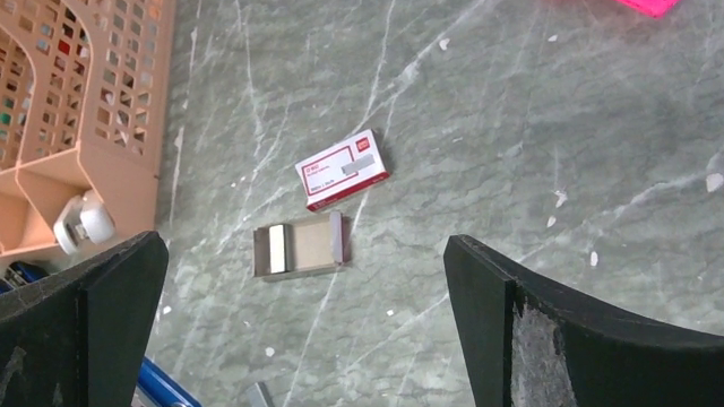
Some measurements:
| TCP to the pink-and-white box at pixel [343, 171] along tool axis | 0.17 m. |
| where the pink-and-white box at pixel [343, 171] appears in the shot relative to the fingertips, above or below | Above. |
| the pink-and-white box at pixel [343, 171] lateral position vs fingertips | Right 0.02 m. |
